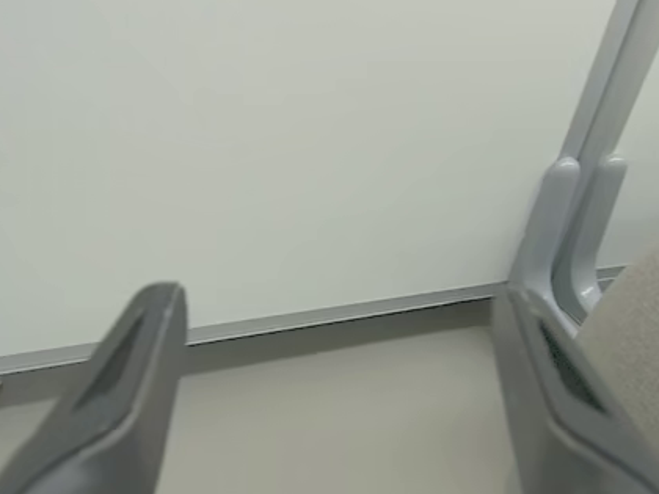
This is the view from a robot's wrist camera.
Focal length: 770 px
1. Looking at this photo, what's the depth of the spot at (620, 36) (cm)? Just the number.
73.3
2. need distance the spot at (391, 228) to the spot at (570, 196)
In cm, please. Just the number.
20.2
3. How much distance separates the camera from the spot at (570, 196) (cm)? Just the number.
79.9
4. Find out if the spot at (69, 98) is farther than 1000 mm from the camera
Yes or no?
no
